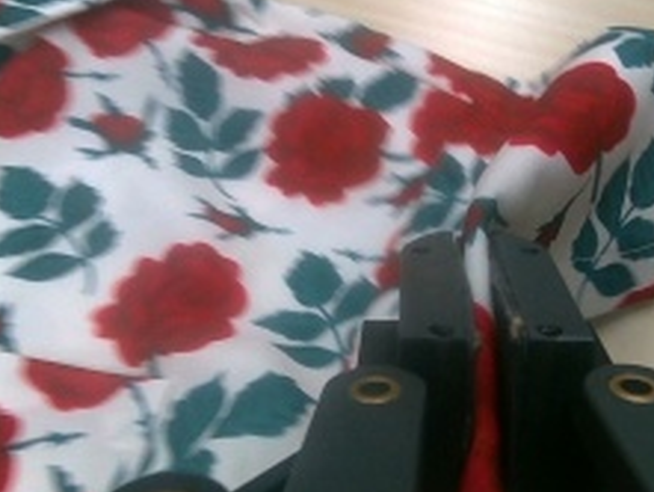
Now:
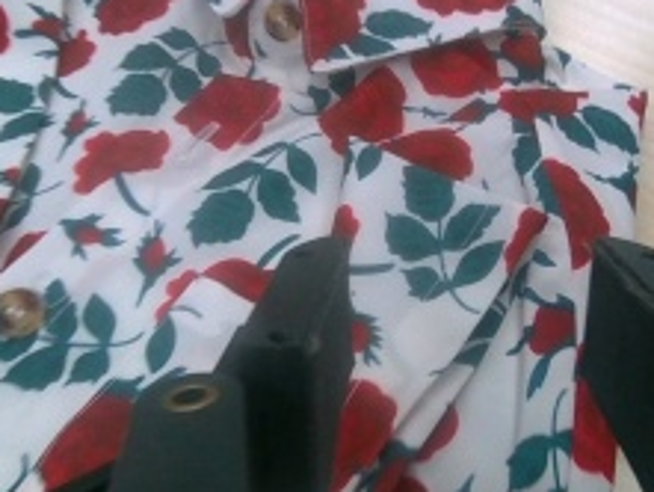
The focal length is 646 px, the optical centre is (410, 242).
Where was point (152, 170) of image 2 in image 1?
out of view
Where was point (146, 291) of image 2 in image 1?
out of view
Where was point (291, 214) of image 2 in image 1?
out of view
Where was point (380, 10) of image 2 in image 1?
out of view
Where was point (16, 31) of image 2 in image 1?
out of view
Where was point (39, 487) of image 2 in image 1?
out of view
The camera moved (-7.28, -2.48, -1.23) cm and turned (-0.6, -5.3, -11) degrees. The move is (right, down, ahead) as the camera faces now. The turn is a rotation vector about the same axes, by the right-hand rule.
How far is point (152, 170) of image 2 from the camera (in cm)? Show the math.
Same point in image 1: out of view, so can't triangulate
Depth ~ 19.7 cm
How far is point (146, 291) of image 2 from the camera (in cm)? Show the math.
Same point in image 1: out of view, so can't triangulate
Depth ~ 17.3 cm
